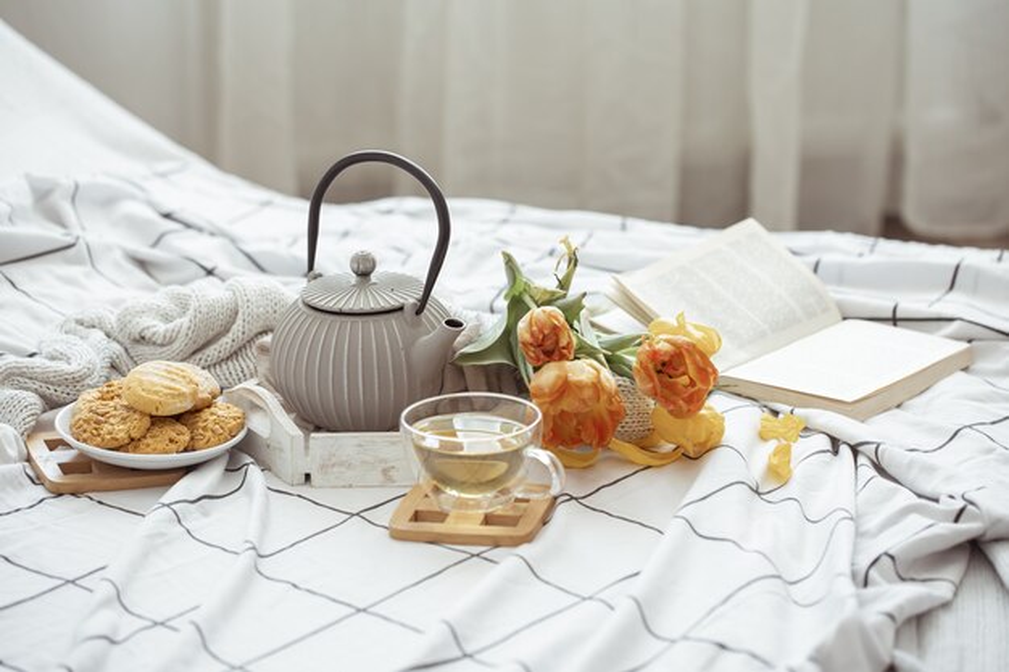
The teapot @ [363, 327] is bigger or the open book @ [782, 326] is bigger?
open book

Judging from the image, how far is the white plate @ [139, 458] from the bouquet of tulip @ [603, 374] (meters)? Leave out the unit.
0.3

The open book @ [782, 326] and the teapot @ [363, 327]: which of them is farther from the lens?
open book

